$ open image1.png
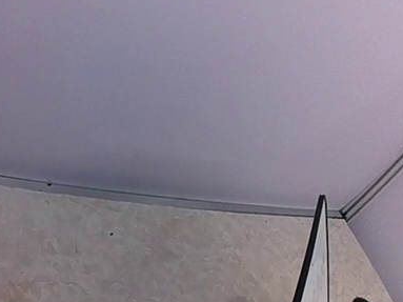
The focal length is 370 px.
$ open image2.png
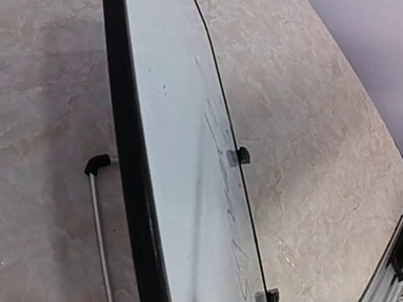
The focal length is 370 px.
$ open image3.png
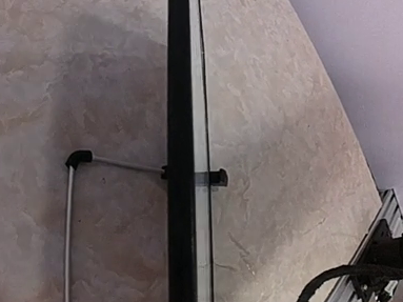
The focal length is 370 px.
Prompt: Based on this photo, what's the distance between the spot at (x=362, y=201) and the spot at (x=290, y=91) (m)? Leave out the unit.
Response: 0.259

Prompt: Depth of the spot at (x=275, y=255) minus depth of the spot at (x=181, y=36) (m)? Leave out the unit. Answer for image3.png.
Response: 0.362

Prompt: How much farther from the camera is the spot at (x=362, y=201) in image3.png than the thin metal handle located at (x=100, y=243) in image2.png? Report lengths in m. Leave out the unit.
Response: 0.363

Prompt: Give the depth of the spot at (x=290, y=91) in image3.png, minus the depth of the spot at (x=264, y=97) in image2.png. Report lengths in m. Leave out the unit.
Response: 0.102

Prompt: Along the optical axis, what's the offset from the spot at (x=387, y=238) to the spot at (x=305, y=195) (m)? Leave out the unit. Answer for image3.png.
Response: -0.135

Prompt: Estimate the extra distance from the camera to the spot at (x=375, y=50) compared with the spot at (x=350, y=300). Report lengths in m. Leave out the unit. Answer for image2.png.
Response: 0.254

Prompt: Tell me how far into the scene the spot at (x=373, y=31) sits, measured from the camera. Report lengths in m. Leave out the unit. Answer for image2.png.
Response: 0.690

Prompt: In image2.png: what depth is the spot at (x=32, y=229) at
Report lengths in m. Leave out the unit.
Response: 0.267

